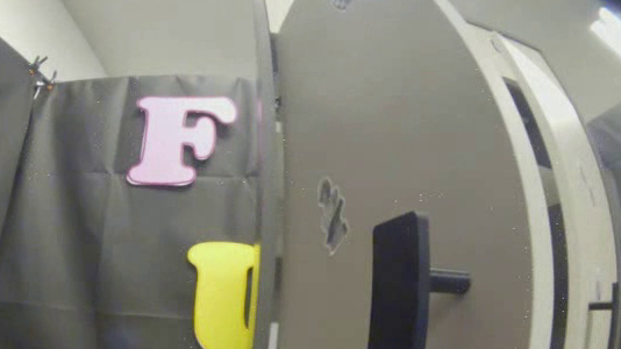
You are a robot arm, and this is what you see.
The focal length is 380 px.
camera-to-surface at x=69, y=173 distance (cm) = 100.5
lens-to-surface at x=91, y=118 distance (cm) = 114.3
the surface at x=235, y=214/the surface at x=193, y=283 farther from lens = surface at x=235, y=214
the surface at x=28, y=237 → the surface at x=193, y=283 length (cm) = 53.2
the surface at x=28, y=237 distance from viewpoint (cm) = 84.4
sensor-to-surface at x=175, y=179 distance (cm) = 110.8
the surface at x=279, y=271 depth value (cm) = 38.6
